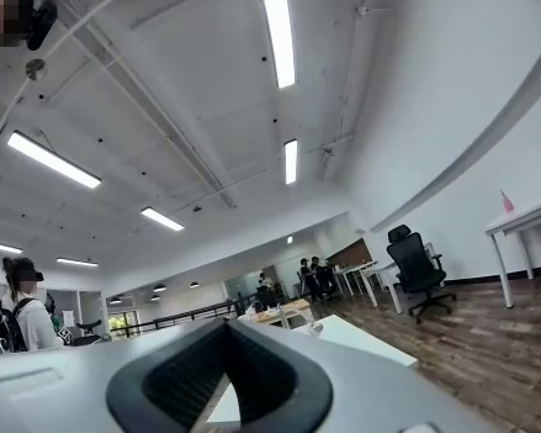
Which one's further back, pixel column 162, row 125 or pixel column 303, row 126?
Pixel column 303, row 126
Guess how far pixel column 86, row 284 is from the lens.
3.72 metres
Where along the depth axis is pixel column 305, row 268, counting from the camera?
5.55 metres
